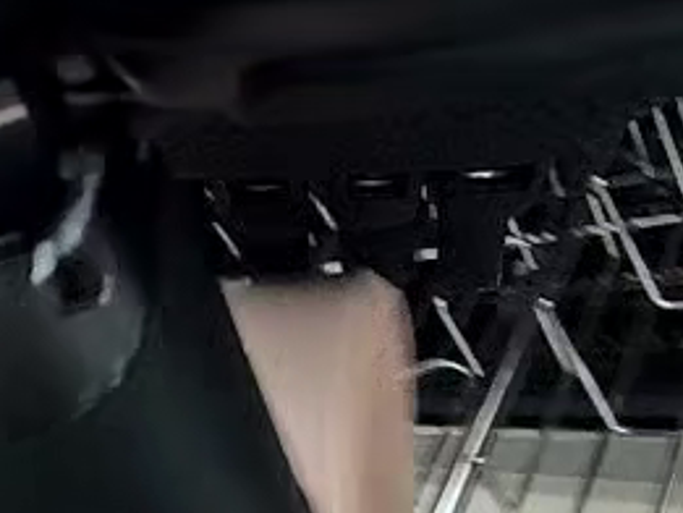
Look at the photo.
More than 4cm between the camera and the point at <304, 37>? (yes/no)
Yes
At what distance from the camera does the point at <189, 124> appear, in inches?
2.5in
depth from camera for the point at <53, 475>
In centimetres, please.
5.6cm
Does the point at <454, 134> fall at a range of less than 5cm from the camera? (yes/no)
No
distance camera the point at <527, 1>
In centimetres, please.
5.0cm
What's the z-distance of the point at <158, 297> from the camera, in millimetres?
60mm
